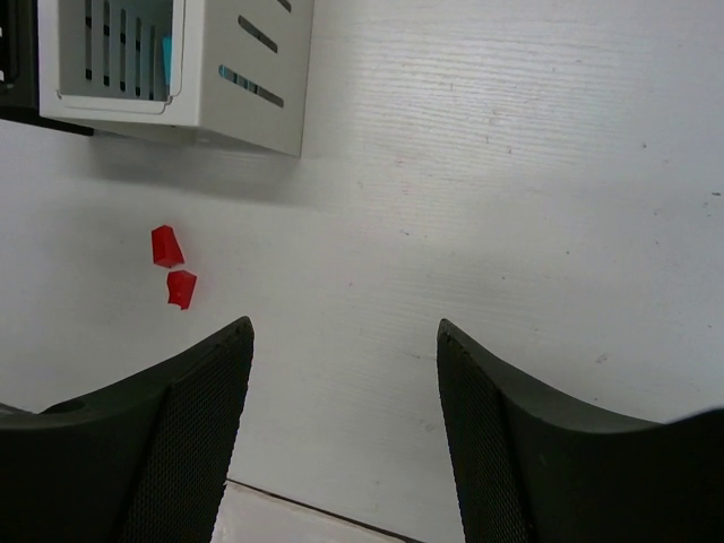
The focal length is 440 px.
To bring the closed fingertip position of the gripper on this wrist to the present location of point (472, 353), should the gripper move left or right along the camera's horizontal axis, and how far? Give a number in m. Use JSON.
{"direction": "right", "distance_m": 0.034}

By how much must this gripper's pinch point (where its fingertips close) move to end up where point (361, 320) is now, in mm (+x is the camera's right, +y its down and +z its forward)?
(6, 17, 201)

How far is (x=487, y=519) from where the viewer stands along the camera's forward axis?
0.286 ft

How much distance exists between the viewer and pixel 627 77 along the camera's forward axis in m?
0.278

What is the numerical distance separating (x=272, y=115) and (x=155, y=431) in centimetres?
25.5

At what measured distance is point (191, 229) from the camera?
38.4 centimetres

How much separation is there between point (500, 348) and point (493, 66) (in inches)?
7.77

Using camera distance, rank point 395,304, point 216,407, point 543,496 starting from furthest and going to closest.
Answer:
point 395,304 > point 216,407 > point 543,496

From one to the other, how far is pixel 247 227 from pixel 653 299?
0.304 meters

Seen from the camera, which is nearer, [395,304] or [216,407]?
[216,407]

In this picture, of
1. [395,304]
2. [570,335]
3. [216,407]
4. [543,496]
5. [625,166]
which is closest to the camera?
[543,496]

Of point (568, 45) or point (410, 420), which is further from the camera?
point (410, 420)

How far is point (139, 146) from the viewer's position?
389 mm

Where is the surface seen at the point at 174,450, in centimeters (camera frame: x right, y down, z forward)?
(-3.7, 3.4, 8.7)

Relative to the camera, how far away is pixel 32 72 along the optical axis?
0.819ft

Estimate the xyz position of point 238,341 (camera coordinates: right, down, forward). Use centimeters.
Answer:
(-3.6, 1.8, 12.9)

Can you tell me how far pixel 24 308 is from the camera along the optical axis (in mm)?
456

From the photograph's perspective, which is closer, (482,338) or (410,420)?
(482,338)

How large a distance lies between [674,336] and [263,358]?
30.7cm

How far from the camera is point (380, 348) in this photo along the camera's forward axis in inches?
13.74

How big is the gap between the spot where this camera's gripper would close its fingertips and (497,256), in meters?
0.197

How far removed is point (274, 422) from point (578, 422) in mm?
355

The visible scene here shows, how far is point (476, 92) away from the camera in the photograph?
0.304 metres

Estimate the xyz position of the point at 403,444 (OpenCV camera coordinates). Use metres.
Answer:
(0.033, 0.133, 0.354)

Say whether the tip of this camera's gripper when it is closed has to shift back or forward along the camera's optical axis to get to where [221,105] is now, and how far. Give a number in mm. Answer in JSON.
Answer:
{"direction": "forward", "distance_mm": 91}

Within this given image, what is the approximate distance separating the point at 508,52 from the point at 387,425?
11.33 inches

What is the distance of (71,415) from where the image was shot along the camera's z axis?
0.068m
